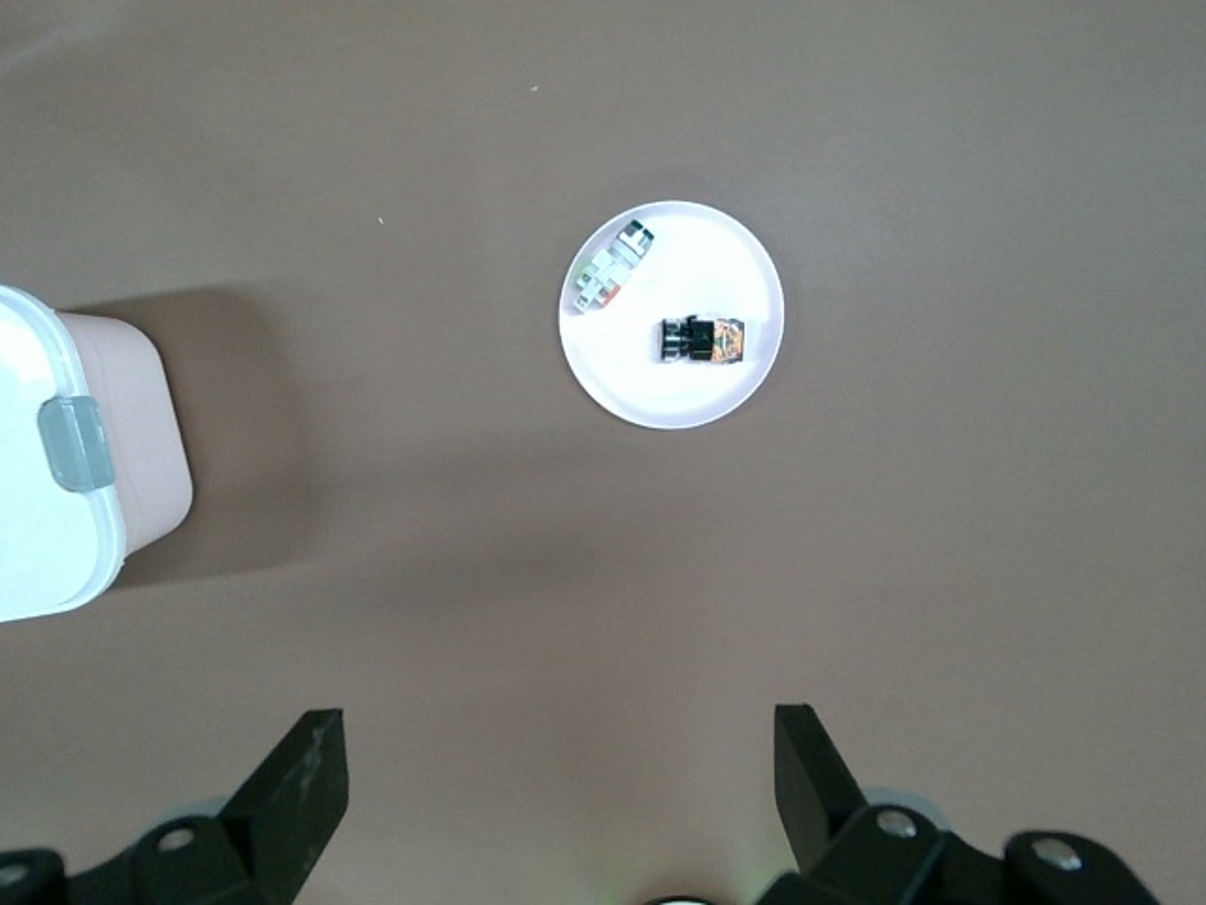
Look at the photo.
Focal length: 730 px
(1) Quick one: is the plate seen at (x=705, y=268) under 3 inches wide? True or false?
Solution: false
